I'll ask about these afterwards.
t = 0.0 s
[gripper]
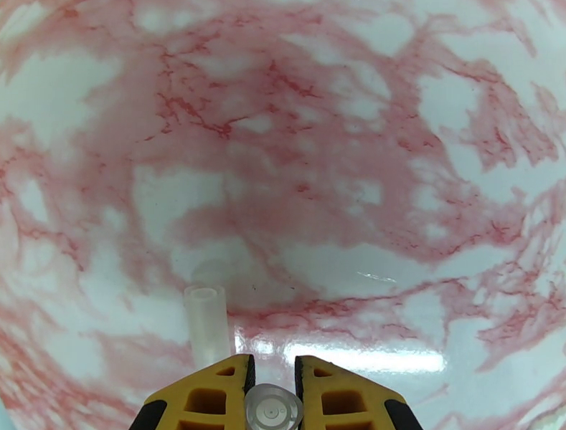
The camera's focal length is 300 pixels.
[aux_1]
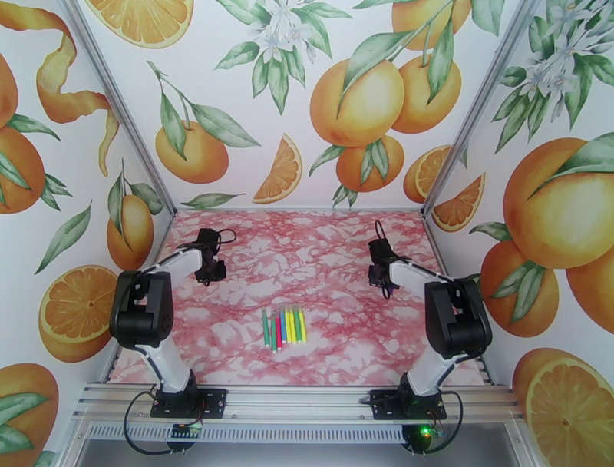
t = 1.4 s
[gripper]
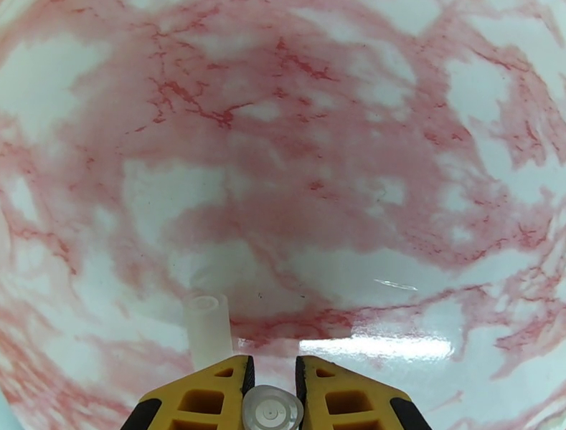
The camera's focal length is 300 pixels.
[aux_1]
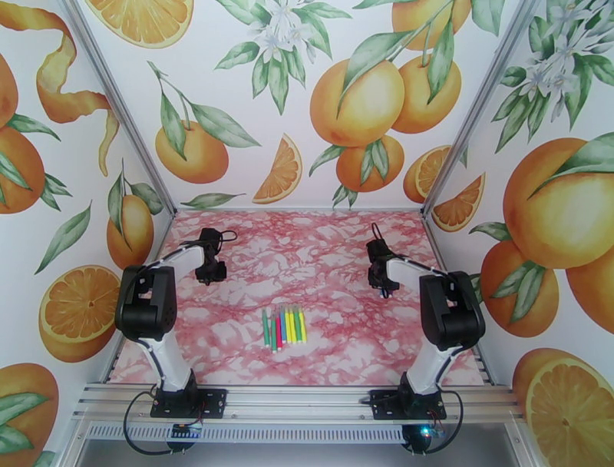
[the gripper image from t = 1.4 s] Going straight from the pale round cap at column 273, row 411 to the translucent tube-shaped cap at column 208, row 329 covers 0.048 m.
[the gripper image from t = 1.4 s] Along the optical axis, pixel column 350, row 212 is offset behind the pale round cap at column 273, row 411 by 0.029 m.
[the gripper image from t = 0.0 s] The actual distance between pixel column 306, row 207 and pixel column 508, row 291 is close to 0.107 m.
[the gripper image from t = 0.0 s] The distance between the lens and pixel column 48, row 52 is 0.095 m.
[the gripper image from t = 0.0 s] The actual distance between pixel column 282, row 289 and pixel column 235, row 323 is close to 0.023 m.
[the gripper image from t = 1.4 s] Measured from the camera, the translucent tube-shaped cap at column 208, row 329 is 0.102 m away.
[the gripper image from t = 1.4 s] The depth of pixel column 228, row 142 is 0.088 m.
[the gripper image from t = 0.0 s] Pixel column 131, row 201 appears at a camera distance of 0.106 m.
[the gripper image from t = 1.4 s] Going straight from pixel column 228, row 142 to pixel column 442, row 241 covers 0.076 m.
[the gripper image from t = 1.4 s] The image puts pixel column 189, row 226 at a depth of 0.094 m.
